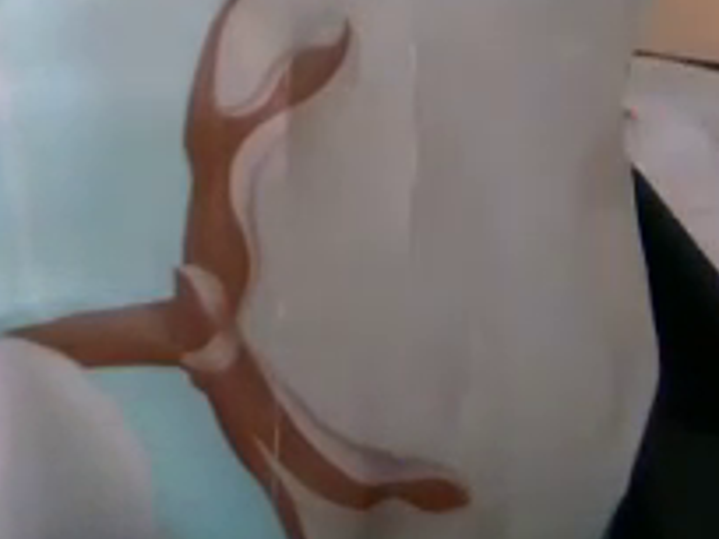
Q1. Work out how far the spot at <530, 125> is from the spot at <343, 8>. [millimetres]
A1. I get 14 millimetres.

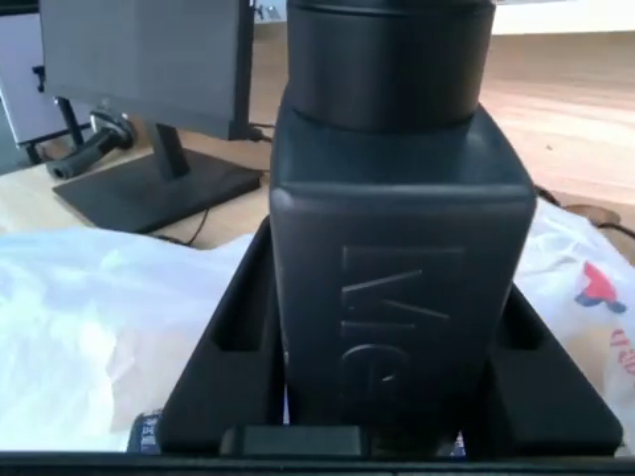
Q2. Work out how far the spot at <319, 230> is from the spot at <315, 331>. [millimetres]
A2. I get 19 millimetres.

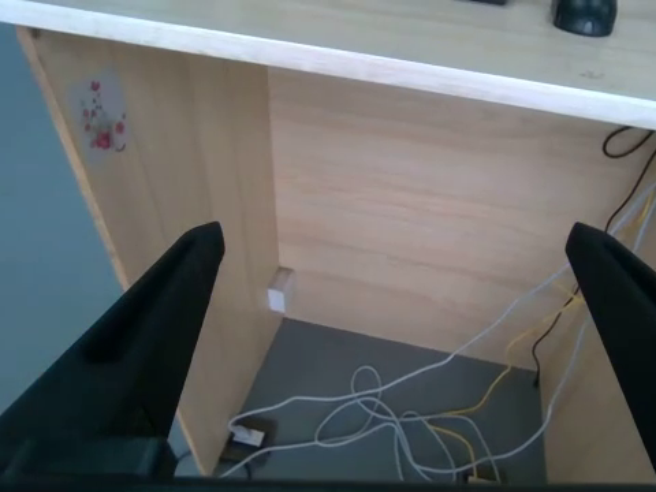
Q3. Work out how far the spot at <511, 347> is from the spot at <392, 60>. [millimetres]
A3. I get 1035 millimetres.

